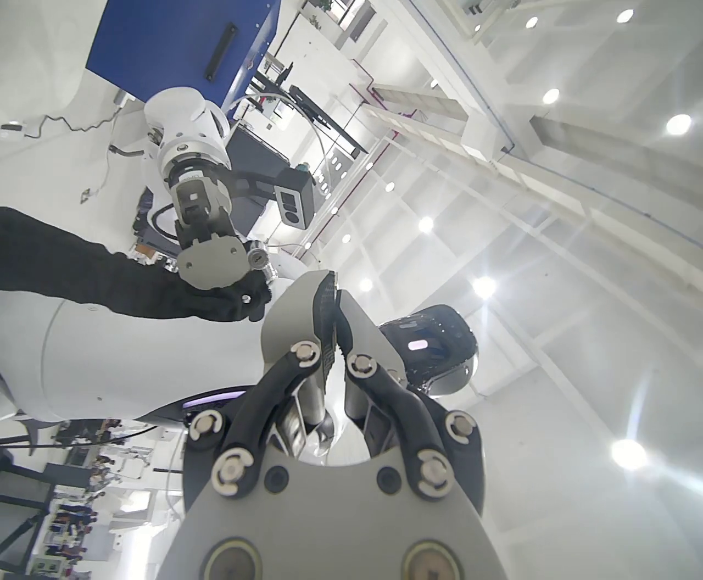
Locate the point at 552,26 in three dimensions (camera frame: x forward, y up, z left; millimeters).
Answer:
(3747, 4408, -3569)

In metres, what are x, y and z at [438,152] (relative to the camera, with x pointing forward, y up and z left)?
(5.901, 3.248, -2.355)

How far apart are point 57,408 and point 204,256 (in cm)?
35.2

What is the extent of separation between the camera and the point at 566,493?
256.3 centimetres

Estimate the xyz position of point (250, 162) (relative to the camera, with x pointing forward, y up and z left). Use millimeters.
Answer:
(3560, 1821, 1180)

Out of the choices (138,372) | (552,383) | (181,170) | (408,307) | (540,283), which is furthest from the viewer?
(408,307)

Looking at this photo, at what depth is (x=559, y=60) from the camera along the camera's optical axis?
3.675 metres

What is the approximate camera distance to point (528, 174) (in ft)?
14.249

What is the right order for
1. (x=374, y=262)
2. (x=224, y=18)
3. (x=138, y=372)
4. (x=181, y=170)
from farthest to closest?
(x=374, y=262) > (x=224, y=18) > (x=138, y=372) > (x=181, y=170)

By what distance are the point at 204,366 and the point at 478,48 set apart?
6289 mm

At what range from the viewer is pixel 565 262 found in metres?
3.642

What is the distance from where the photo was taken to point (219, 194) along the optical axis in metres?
0.256

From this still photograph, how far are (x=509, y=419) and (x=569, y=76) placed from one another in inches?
201.20

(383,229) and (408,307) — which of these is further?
(383,229)

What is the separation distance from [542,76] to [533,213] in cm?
227.7

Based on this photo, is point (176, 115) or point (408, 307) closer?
point (176, 115)

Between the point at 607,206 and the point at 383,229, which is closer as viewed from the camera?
the point at 607,206

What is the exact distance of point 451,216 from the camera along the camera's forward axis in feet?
16.766

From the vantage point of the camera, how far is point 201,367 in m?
0.344

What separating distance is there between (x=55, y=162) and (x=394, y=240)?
5.346 m

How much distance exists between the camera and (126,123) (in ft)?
6.808

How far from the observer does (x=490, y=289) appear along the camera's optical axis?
4.275 metres

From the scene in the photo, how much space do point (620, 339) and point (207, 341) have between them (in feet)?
13.803
